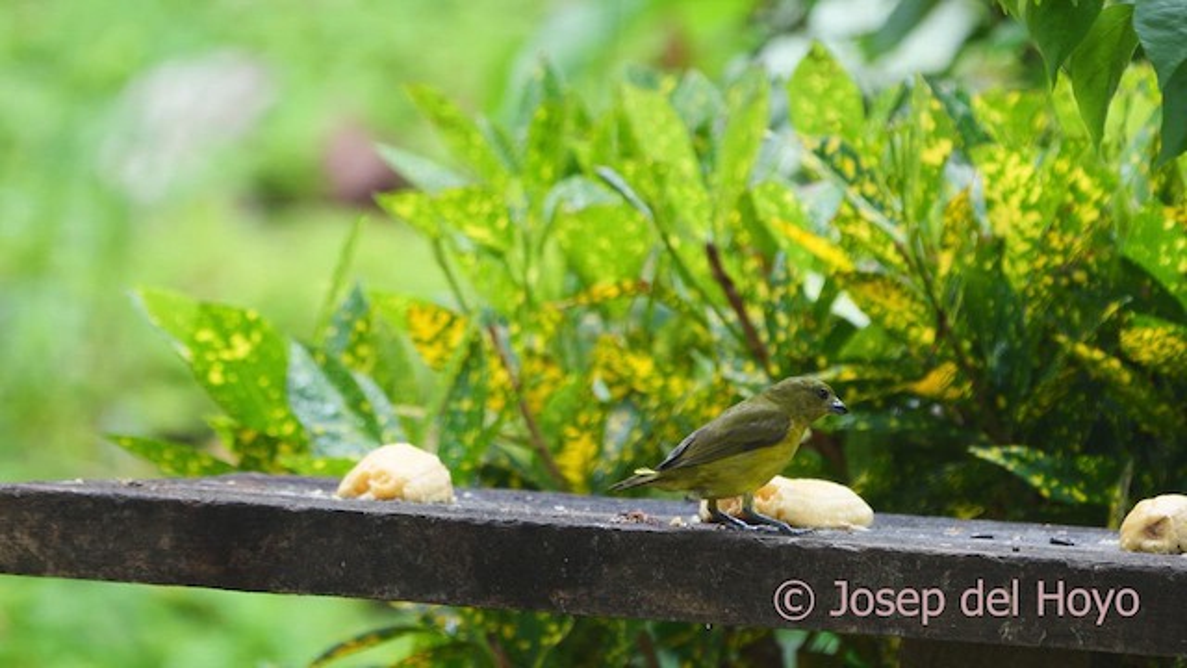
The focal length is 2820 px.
Operator: Depth comparison between the banana chunk at (805, 503) and the green leaf at (232, 362): which is farther?
Robot: The green leaf
Operator: Work out how far the banana chunk at (805, 503) is from the green leaf at (232, 362). Roughly is fine.
Robot: About 1 foot
Operator: The small yellow-green bird at (744, 449) is how far from the camera? Roughly is fine.
Robot: About 4 feet
